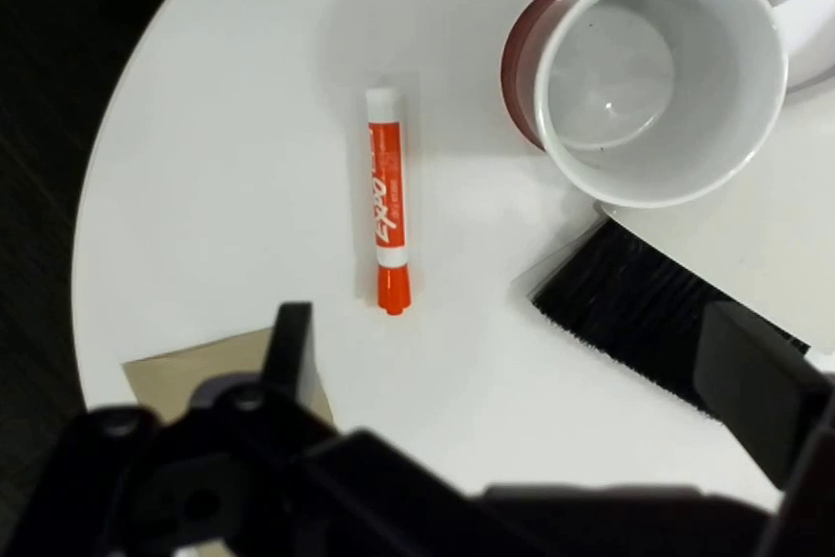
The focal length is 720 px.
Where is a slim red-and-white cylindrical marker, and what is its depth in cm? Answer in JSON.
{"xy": [386, 199], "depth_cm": 36.9}
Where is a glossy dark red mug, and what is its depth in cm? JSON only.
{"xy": [646, 79], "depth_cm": 35.8}
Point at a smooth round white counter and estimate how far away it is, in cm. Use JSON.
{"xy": [218, 186], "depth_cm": 37.2}
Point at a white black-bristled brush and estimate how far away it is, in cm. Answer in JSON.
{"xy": [803, 196], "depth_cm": 36.0}
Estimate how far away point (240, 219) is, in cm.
37.9
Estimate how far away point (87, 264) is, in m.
0.377
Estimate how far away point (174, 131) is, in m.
0.361
